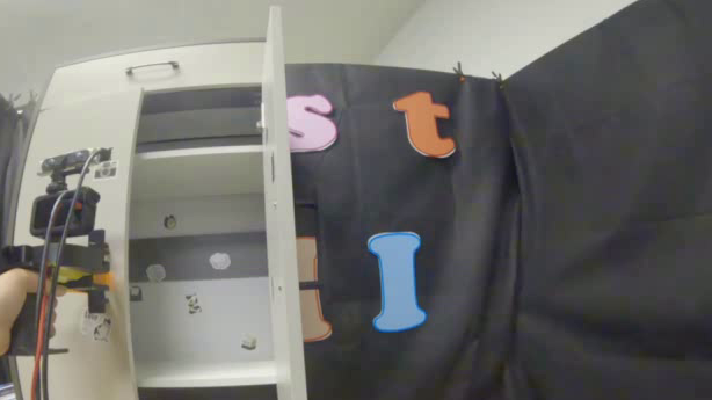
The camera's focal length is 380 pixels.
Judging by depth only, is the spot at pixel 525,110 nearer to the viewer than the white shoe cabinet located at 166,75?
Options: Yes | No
No
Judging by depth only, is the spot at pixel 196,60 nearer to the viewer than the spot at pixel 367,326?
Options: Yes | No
Yes
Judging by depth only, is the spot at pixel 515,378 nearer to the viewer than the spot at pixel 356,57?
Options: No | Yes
Yes
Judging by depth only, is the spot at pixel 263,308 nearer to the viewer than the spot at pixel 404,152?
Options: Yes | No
Yes
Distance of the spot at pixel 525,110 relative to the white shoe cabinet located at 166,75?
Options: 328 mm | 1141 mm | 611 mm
1141 mm
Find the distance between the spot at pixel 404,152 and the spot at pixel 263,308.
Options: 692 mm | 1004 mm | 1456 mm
692 mm
